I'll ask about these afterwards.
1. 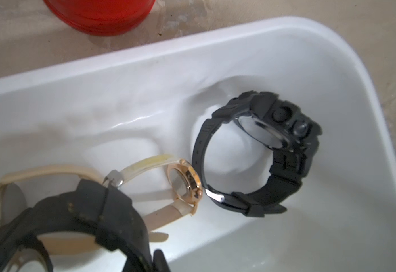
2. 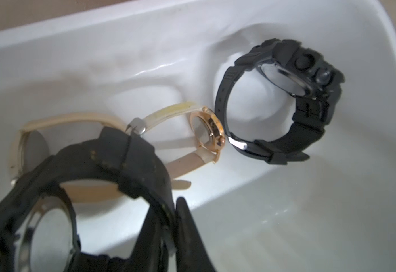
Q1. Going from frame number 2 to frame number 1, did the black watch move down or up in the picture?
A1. down

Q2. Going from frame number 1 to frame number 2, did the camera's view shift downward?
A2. yes

